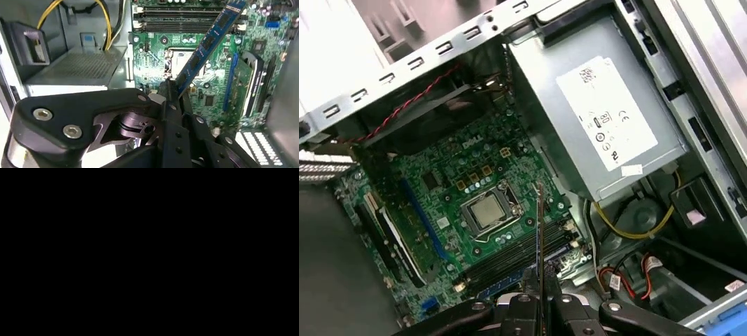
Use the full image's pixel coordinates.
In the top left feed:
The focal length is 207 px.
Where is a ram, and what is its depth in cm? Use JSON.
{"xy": [210, 39], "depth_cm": 14.6}
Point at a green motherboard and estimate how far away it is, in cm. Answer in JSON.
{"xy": [154, 62], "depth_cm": 33.4}
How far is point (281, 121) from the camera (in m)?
0.343
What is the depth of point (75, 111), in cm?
8.2
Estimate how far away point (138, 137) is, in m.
0.116
